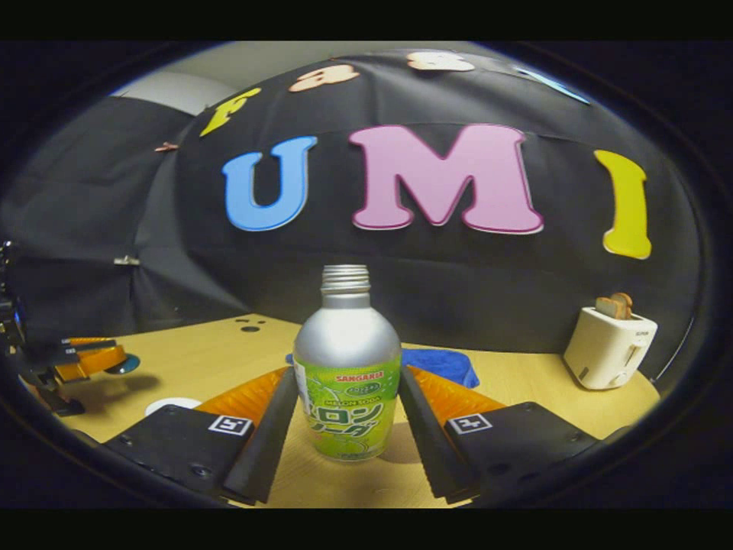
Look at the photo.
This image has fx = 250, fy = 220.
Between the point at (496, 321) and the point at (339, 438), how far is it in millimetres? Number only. 438
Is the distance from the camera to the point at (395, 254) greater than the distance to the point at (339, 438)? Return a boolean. true
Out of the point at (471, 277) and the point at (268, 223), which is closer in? point at (471, 277)
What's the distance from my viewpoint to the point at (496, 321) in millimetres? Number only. 452
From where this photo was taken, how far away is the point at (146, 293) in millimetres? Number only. 516
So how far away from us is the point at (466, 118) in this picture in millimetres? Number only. 368
